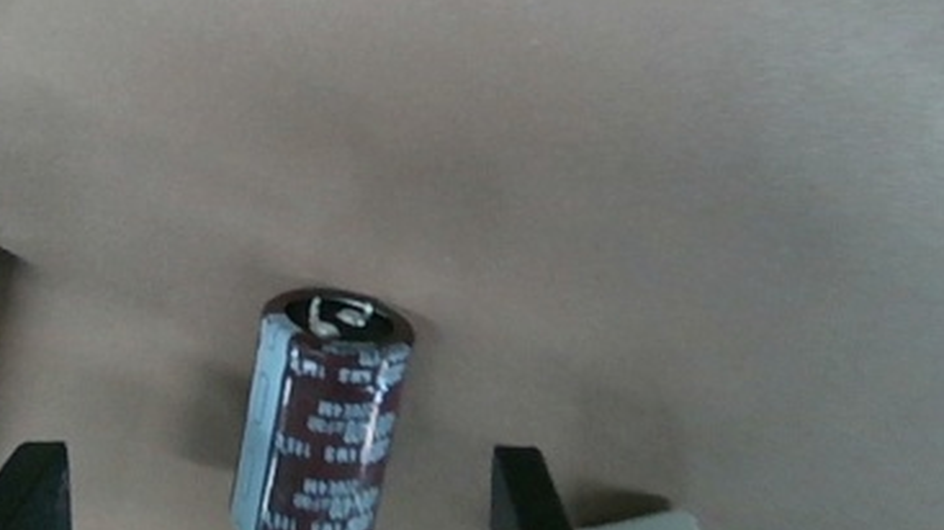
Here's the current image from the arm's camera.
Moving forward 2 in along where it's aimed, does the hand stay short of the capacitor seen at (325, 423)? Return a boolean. False
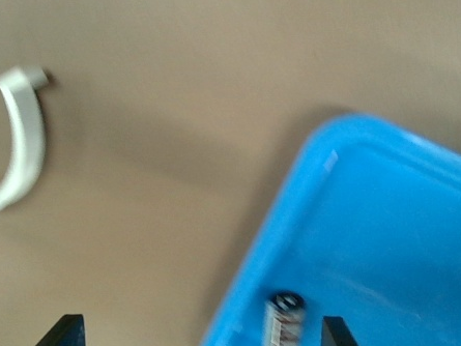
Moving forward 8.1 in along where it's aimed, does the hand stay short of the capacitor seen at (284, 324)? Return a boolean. False
